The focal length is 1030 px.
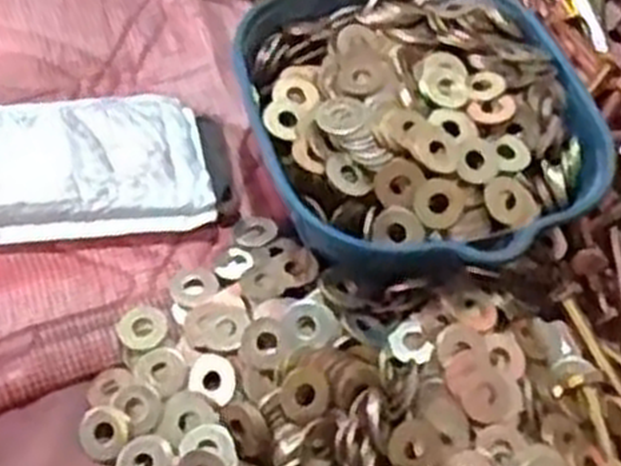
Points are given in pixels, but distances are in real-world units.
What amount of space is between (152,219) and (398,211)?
129mm

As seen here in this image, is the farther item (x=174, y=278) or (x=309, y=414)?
(x=174, y=278)

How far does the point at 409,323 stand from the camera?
1.671ft

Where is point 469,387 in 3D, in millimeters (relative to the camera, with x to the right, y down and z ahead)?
(72, 70, 481)

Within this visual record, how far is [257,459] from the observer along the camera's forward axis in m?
0.477

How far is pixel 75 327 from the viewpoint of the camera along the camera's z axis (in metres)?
0.509

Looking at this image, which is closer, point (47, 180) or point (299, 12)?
point (47, 180)

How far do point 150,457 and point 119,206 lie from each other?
0.131 meters

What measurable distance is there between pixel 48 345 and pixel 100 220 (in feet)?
0.230

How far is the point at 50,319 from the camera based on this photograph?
507 millimetres

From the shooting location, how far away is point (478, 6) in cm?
59.7

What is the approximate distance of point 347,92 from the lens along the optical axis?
0.531 m

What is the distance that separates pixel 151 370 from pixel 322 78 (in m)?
0.176

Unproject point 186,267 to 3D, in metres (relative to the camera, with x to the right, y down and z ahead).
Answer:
(-0.065, 0.018, 0.537)

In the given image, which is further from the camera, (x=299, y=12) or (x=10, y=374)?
(x=299, y=12)

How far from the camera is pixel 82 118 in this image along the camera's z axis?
1.861ft

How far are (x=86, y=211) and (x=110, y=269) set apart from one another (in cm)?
3.2

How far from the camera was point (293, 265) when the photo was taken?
52.8 cm

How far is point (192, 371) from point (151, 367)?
0.070ft

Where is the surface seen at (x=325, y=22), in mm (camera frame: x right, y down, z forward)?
(8, -120, 579)

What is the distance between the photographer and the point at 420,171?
0.511 m
